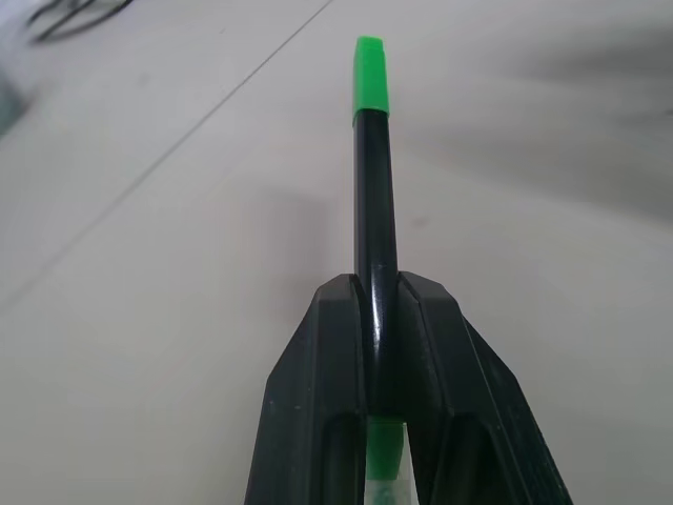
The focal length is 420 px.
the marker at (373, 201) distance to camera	0.103 m
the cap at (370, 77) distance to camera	0.122 m
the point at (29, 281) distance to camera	0.212 m
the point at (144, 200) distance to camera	0.226 m
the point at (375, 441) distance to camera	0.079 m
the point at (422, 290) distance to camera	0.081 m
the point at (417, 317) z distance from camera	0.073 m
